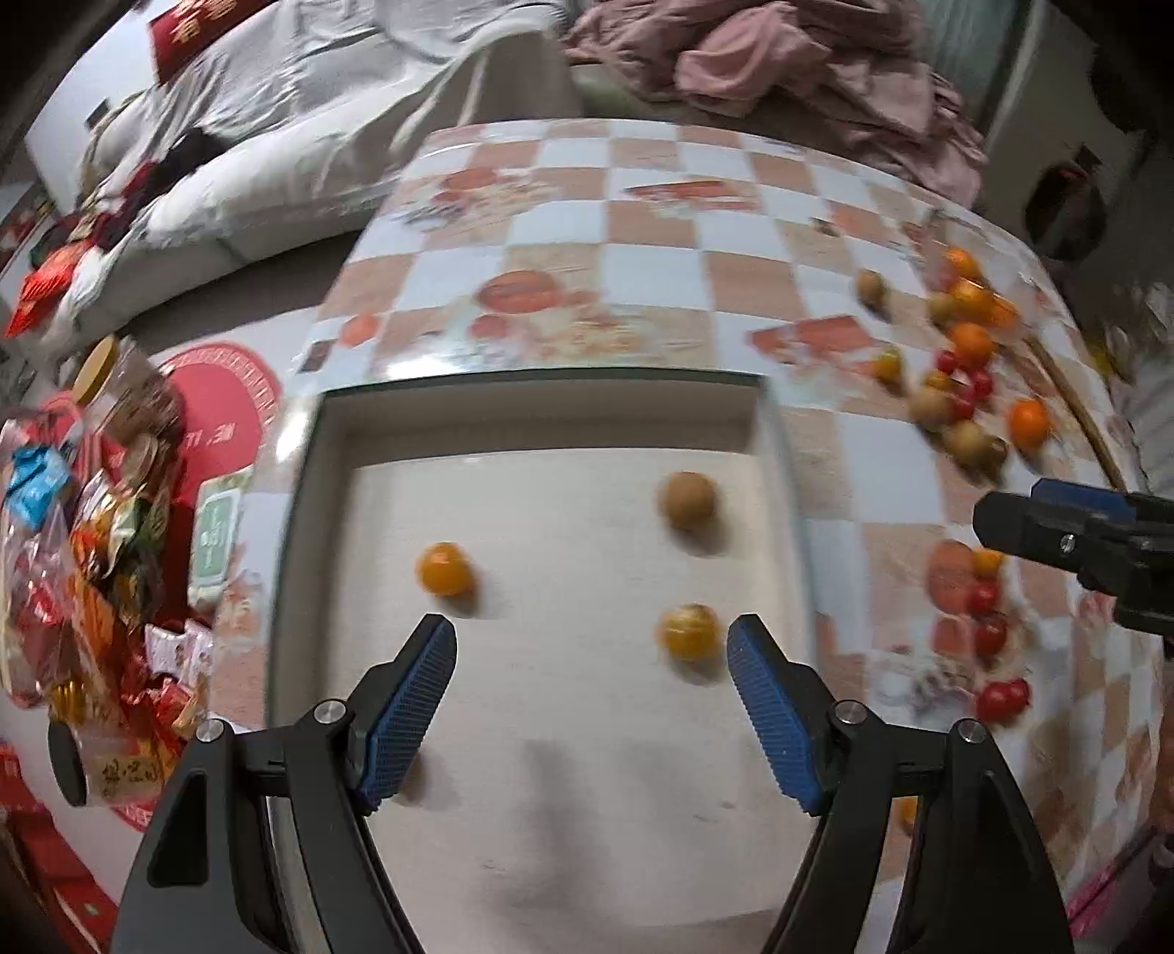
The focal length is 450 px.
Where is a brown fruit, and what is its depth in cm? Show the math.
Position in the image: (687, 494)
Edge pixels: (660, 500), (717, 500)
Apparent span = 717 − 660 = 57 px
True span ≈ 2.3 cm
Depth = focal length × true span / apparent span = 450 × 2.3 / 57 = 18.2 cm
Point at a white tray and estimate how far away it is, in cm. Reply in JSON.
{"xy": [588, 796], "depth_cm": 15.0}
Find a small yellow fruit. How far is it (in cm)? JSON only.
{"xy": [687, 630], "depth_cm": 15.6}
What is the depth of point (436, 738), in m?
0.158
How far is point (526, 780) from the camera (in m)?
0.152
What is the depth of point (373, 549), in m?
0.190
